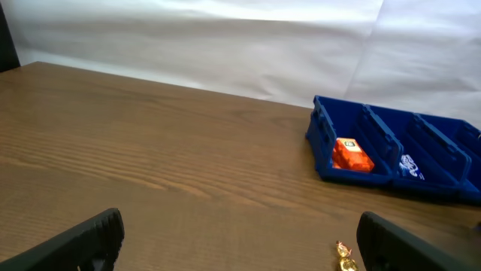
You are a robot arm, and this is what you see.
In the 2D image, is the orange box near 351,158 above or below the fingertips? Above.
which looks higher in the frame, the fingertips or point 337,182 Point 337,182.
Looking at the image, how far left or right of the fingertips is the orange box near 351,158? Right by 0.161 m.
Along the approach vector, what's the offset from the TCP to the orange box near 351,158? 0.256 m.
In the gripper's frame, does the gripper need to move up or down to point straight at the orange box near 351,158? Down.
